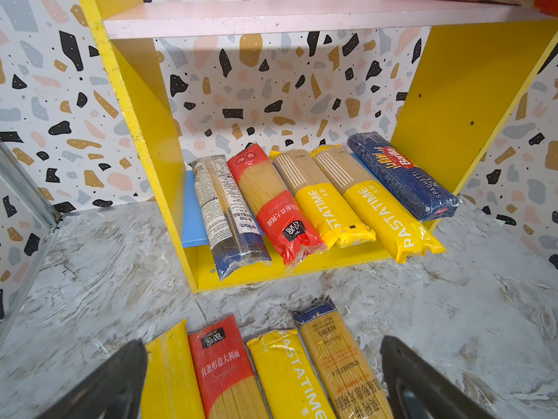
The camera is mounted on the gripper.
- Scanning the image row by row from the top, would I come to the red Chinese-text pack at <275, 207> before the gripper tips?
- Yes.
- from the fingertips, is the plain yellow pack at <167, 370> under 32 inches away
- Yes.
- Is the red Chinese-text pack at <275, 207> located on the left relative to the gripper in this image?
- No.
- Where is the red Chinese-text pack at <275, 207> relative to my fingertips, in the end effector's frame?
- Right: 0.8 inches; down: 2.5 inches; forward: 11.2 inches.
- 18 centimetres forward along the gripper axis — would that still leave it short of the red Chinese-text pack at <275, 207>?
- Yes.
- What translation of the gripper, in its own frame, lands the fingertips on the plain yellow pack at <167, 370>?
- Left: 5.7 inches; down: 10.3 inches; forward: 6.5 inches.
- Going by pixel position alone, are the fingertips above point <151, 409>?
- Yes.
